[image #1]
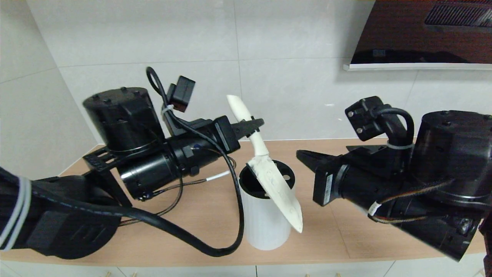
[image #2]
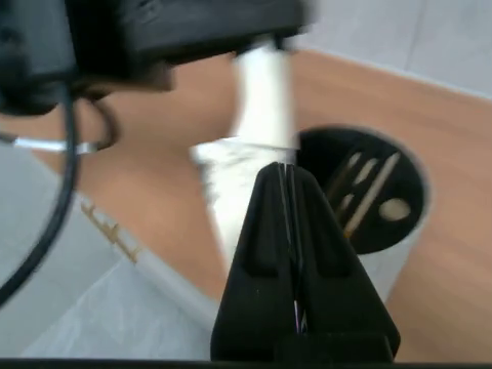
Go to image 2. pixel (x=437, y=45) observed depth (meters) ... 0.601
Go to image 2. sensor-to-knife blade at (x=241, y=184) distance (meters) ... 0.166
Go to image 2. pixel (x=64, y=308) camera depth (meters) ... 1.280
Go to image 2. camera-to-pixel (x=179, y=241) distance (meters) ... 0.529
